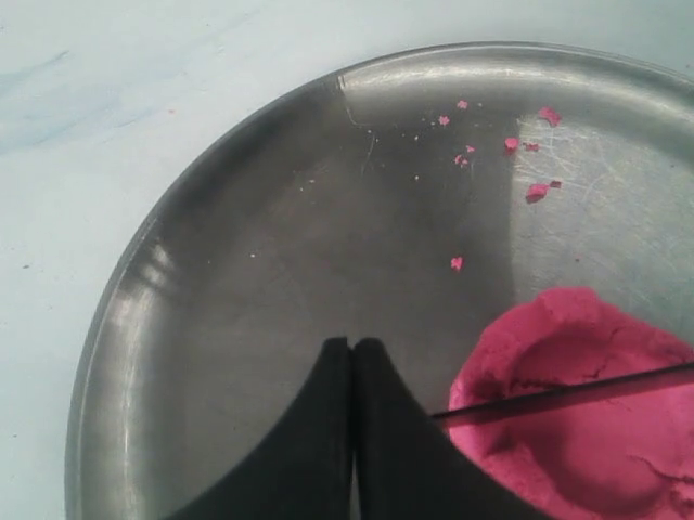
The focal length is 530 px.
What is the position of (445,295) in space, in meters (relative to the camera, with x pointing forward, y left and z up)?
(0.171, -0.032, -0.019)

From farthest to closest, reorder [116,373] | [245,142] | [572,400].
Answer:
1. [245,142]
2. [116,373]
3. [572,400]

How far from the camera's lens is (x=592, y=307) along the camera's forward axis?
156 millimetres

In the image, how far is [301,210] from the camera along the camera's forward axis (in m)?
0.19

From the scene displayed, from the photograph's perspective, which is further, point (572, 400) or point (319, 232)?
point (319, 232)

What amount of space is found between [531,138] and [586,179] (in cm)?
2.5

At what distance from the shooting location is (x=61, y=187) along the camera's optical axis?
21.7 centimetres

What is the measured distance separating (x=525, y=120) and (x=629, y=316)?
3.30 inches

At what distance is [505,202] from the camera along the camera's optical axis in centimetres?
18.9

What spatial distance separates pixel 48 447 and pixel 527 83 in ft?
0.67

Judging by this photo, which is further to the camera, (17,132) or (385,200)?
(17,132)

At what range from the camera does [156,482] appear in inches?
5.85

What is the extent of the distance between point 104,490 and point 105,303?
0.200ft

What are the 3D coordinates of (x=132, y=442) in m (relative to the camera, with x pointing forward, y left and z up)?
(0.156, 0.062, -0.060)

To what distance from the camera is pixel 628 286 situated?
0.550 feet

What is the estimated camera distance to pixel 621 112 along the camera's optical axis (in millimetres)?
199

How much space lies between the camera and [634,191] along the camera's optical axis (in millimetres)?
186

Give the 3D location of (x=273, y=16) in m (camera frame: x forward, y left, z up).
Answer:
(0.269, 0.036, 0.110)

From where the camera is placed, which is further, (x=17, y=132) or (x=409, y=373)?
(x=17, y=132)

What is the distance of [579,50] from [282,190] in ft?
0.46

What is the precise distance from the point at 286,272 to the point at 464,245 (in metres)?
0.06

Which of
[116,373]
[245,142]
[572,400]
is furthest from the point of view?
[245,142]

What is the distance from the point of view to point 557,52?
0.21m
